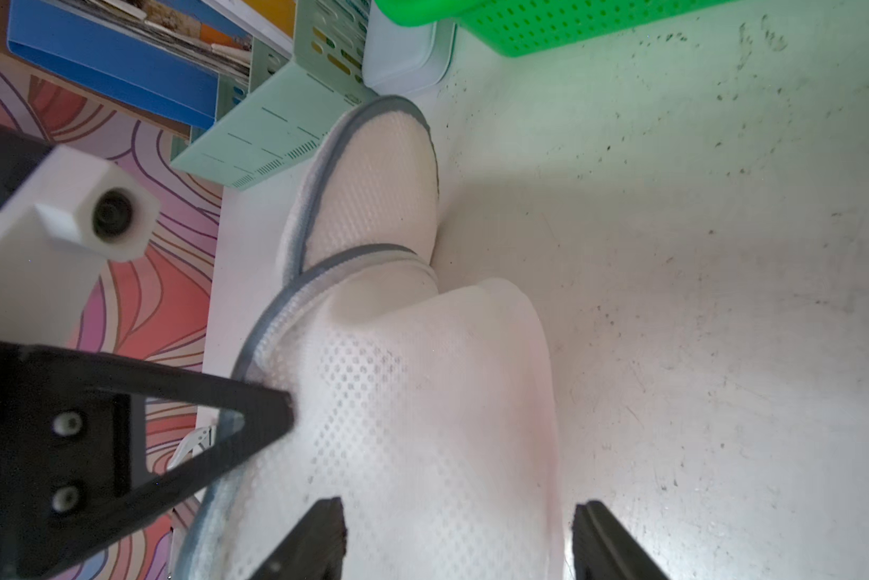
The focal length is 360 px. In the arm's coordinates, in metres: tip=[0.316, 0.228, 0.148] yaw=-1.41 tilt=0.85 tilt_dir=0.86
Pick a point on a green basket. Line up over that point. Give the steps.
Green basket: pixel (520, 27)
Spot straight below the gripper: (610, 444)
Gap right in the picture ≈ -0.031 m
Gap up in the picture ≈ 0.236 m
Picture right, in the arm's axes = (cos(yaw), sin(yaw)) = (cos(-1.41), sin(-1.41)) = (0.160, -0.987)
Picture up, in the arm's axes = (-sin(yaw), cos(yaw)) = (0.987, 0.160)
Move = gap right × picture right + gap up × picture up = -0.031 × (0.160, -0.987) + 0.236 × (0.987, 0.160) = (0.228, 0.068) m
New position = tip + move = (0.316, 0.228) + (0.228, 0.068) = (0.544, 0.296) m
Distance to move = √(0.228² + 0.068²) = 0.238 m
Lined up already (within 0.02 m)? 0.238 ≥ 0.02, so no
